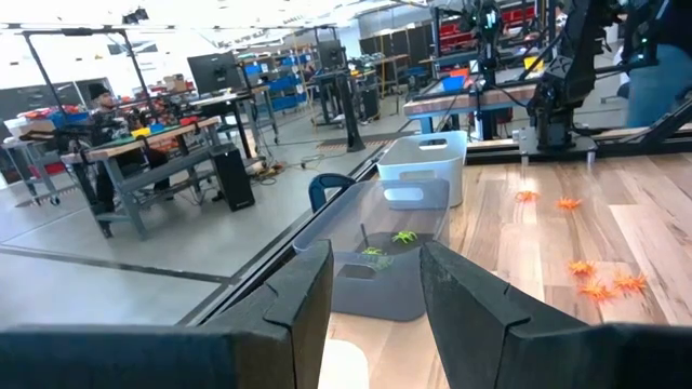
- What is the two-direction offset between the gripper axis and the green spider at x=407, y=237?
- right: 2.7 inches, down: 6.4 inches
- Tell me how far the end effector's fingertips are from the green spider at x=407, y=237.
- 15.2 inches
